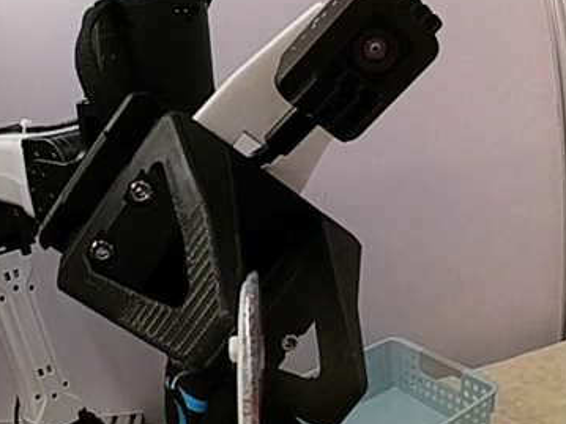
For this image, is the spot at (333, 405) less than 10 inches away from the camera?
yes
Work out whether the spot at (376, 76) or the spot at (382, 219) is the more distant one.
the spot at (382, 219)
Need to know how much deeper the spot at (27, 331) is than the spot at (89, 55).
9.9 inches
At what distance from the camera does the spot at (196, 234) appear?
5.0 inches
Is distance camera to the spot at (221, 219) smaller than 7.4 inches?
yes
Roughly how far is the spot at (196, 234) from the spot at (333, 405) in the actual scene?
2.1 inches
